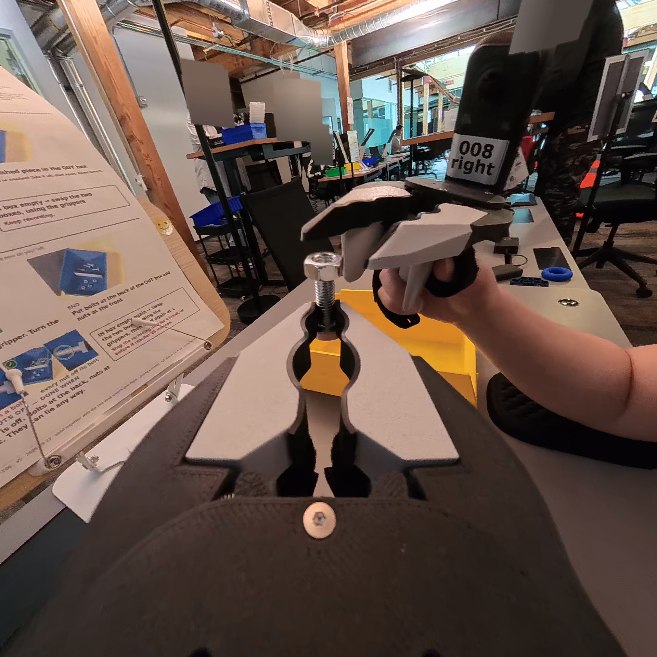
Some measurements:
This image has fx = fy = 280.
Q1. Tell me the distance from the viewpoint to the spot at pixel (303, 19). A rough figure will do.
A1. 191 inches.

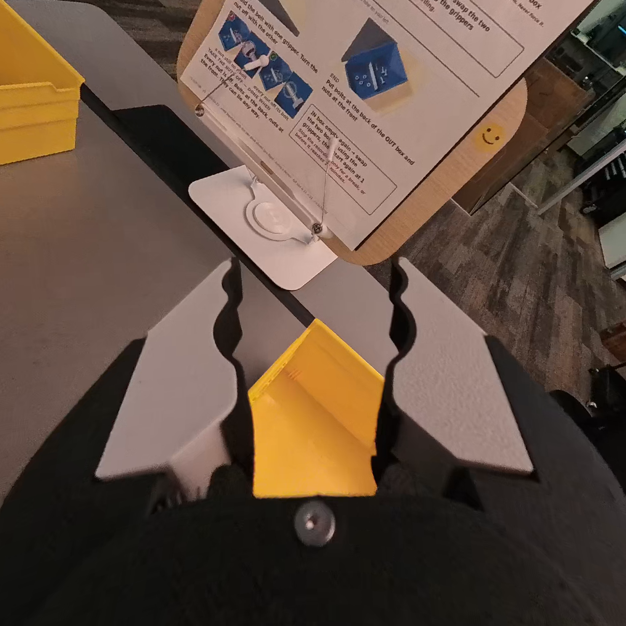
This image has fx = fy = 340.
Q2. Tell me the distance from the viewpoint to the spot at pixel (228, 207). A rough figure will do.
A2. 20 inches.

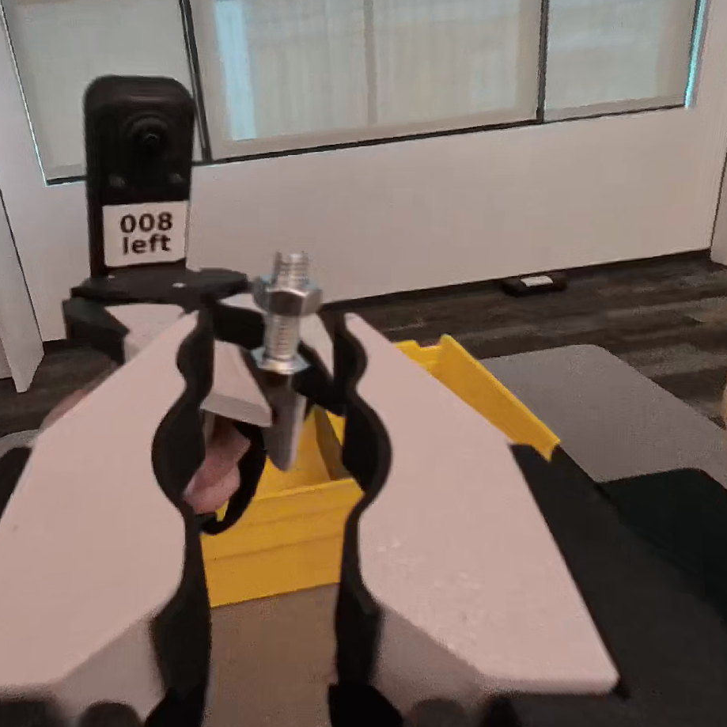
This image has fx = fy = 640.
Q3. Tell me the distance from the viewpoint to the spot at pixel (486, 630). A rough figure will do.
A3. 3 inches.

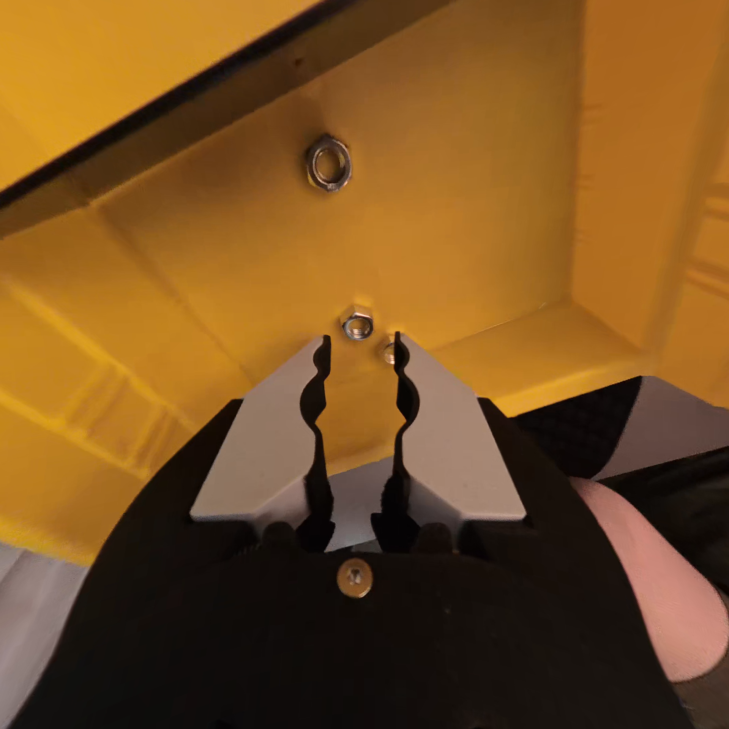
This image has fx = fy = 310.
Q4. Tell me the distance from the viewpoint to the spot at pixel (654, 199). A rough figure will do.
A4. 4 inches.

